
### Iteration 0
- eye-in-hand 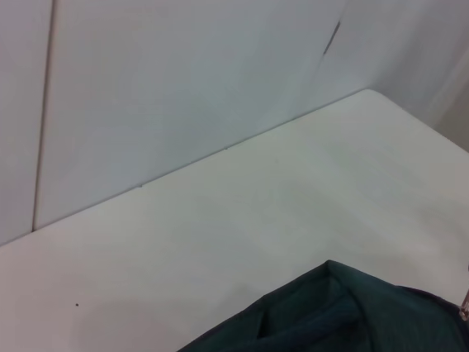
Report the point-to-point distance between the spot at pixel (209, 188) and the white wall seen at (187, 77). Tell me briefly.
About 143 mm apart.

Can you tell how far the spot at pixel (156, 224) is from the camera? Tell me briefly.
Estimated at 477 mm.

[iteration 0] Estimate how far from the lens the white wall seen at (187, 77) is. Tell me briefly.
Somewhere near 433 mm.


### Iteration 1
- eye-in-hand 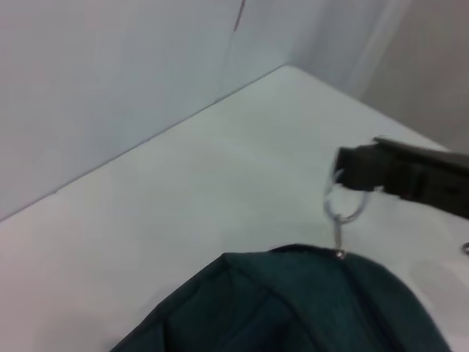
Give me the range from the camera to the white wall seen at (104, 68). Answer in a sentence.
It's about 427 mm away.

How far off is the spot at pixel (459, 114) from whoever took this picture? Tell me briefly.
Somewhere near 1369 mm.

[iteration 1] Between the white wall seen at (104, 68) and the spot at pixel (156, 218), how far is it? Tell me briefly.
About 151 mm apart.

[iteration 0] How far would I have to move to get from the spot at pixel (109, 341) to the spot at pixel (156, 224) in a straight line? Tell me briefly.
Straight line: 127 mm.


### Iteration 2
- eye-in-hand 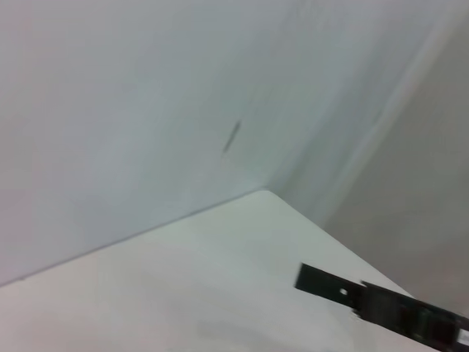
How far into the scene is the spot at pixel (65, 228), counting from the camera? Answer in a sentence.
I'd say 466 mm.

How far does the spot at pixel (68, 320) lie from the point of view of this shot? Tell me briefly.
450 mm or so.

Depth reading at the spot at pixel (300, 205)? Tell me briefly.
Approximately 1132 mm.

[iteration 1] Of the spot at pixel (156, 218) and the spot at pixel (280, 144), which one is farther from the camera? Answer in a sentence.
That's the spot at pixel (280, 144).

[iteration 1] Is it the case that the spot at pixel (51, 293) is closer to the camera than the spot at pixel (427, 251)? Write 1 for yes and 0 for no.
1

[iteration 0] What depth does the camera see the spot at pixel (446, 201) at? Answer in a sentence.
It's about 672 mm away.

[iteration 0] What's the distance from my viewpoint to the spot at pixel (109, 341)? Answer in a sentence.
I'd estimate 379 mm.

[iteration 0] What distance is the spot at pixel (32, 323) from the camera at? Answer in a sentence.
The depth is 370 mm.

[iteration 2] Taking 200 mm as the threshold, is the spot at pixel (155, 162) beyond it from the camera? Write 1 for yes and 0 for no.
1

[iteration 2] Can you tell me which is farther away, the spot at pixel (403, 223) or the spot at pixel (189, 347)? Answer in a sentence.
The spot at pixel (403, 223) is further.

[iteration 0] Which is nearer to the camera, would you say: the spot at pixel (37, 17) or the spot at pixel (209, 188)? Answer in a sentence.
It looks like the spot at pixel (37, 17) is nearer.

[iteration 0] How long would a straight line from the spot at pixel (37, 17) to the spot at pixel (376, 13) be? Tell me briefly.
Roughly 463 mm in a straight line.

